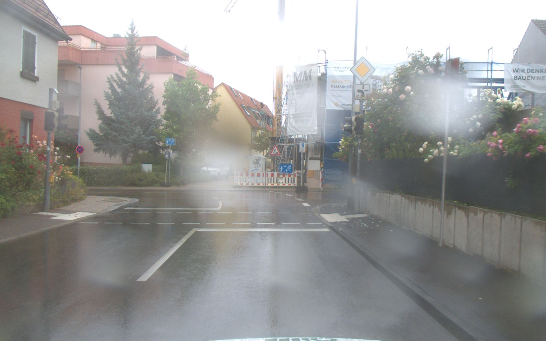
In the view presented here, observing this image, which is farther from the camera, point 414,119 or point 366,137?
point 366,137

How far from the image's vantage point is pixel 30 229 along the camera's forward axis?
10866mm

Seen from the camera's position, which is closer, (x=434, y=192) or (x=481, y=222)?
(x=481, y=222)

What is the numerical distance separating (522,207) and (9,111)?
15.7 m

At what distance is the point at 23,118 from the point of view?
16597 mm

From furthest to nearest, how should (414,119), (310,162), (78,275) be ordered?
(78,275) → (310,162) → (414,119)

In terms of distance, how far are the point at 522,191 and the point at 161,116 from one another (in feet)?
109

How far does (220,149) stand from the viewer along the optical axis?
191 ft

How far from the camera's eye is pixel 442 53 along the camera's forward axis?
37.5ft

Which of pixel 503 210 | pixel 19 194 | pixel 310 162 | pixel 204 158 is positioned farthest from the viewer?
pixel 204 158

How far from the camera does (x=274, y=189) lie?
2990 centimetres

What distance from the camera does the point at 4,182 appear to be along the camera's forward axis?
12.4 meters

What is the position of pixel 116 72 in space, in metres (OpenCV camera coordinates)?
(-14.19, -8.00, 40.36)

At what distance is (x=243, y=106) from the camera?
5910cm

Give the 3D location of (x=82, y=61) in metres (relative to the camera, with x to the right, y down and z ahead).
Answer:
(-17.39, -9.00, 40.89)

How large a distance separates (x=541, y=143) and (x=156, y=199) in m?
29.6

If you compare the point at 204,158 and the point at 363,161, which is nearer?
the point at 363,161

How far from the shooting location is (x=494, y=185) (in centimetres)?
696

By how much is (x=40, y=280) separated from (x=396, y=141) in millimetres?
10508

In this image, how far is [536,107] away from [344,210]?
22.9ft

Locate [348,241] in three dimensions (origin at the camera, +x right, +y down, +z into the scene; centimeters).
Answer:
(151, 149, 977)

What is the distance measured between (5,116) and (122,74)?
2107cm

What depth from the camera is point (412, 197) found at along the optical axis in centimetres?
1030
